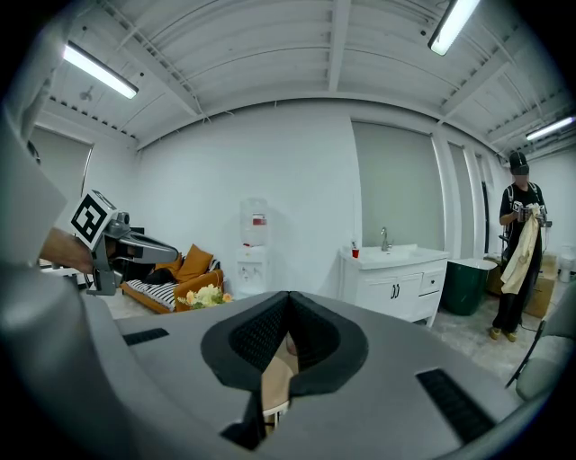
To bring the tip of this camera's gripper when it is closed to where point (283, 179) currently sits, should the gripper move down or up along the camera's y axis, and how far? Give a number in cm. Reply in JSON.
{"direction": "up", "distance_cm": 55.5}

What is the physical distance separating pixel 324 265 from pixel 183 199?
2058mm

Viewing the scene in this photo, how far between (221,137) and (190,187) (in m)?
0.81

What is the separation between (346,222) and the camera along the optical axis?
1383mm

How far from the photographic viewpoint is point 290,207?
145.5 centimetres

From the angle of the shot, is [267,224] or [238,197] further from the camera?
[238,197]

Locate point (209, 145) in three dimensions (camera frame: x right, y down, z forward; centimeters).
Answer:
(-114.4, -110.7, 160.1)

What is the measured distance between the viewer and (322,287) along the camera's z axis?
1.39 meters

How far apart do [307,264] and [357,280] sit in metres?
0.60

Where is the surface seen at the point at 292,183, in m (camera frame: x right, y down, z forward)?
(0.021, -0.445, 1.459)

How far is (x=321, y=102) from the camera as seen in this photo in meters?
1.44

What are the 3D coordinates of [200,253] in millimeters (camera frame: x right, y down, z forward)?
(-1104, 366, 1473)

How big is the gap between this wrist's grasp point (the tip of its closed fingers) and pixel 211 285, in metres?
0.61

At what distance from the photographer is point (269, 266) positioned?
4.359 feet

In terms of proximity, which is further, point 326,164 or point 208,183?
point 208,183

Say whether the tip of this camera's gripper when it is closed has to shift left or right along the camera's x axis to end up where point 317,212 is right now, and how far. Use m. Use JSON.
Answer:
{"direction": "right", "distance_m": 0.294}

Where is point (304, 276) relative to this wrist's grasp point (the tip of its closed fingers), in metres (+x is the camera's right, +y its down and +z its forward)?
(0.164, 0.516, 1.311)

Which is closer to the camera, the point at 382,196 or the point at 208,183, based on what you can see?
the point at 382,196

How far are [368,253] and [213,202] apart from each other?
1.87 meters

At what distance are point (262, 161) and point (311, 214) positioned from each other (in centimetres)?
85.2

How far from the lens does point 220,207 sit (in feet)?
5.07

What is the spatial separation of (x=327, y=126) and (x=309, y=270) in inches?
68.15

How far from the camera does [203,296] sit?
1.564 feet

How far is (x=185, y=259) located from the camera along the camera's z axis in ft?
4.76

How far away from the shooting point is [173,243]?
1620 mm
